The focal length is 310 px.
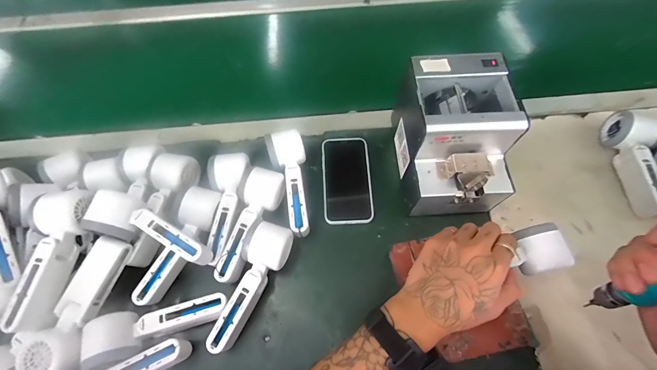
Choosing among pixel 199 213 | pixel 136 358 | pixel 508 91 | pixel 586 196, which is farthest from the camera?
pixel 586 196

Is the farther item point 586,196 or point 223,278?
point 586,196

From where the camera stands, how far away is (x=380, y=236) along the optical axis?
0.45 meters

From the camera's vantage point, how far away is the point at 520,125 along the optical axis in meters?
0.36

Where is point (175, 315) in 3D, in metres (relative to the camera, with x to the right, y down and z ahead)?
(-0.186, 0.158, 0.371)

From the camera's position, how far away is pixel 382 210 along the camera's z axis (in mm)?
460

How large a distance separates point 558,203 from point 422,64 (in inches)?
11.80

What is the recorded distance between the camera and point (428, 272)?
0.33 meters

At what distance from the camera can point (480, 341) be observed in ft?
1.16

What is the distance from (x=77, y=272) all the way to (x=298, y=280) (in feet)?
0.89

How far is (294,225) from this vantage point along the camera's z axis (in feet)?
1.38

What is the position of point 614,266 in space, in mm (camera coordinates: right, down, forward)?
(265, 76, 284)

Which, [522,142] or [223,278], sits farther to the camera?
[522,142]

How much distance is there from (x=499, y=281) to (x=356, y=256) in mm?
187

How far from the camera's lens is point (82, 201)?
38.8 cm

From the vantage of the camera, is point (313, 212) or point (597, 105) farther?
point (597, 105)

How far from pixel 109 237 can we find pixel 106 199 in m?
0.05

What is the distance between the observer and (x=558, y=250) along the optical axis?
359mm

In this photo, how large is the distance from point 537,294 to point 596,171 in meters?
0.24

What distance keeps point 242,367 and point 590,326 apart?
44.7cm

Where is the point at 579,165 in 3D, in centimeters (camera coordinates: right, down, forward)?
(40.2, -3.1, 49.1)

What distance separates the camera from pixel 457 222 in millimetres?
454

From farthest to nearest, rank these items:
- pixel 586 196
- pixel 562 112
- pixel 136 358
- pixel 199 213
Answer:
pixel 562 112, pixel 586 196, pixel 199 213, pixel 136 358
